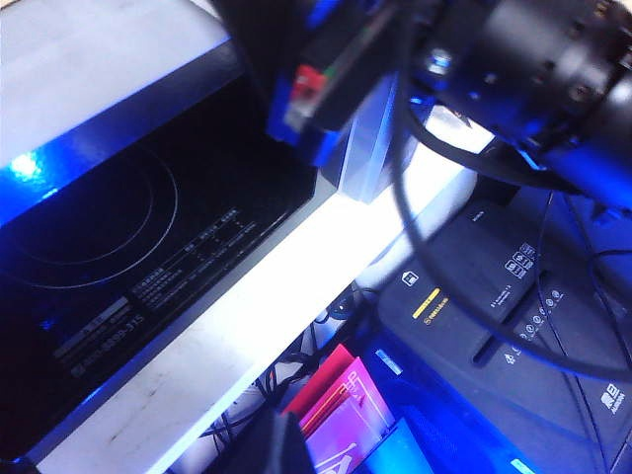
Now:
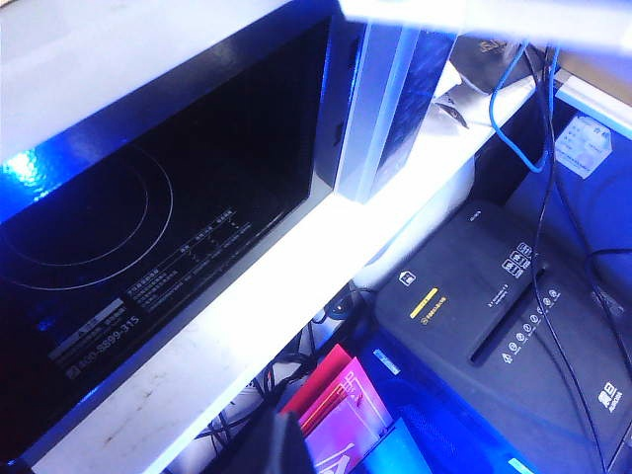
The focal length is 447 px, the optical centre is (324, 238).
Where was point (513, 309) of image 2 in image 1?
[515, 310]
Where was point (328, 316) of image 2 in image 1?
[330, 316]
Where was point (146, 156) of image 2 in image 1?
[151, 155]
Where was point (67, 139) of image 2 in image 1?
[72, 140]
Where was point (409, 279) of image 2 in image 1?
[412, 280]
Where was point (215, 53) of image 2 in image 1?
[223, 52]
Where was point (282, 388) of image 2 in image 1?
[284, 388]
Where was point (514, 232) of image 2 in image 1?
[517, 233]
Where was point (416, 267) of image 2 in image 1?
[418, 267]
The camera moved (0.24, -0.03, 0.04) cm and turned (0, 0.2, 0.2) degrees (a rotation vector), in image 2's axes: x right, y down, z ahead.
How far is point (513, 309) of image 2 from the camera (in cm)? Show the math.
Same point in image 1: (515, 310)
Lens distortion: small
Corrected for the turn = (515, 310) rotated by (0, -0.2, -0.2) degrees = (513, 309)
Shift in x = 513 - 513 = 0 px, too small to triangulate
Estimated depth ≈ 71.8 cm
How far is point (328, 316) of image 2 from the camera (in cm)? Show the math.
Same point in image 1: (330, 316)
Lens distortion: small
Corrected for the turn = (330, 316) rotated by (0, -0.2, -0.2) degrees = (329, 316)
Shift in x = 329 - 328 = 1 px, too small to triangulate
Estimated depth ≈ 82.7 cm
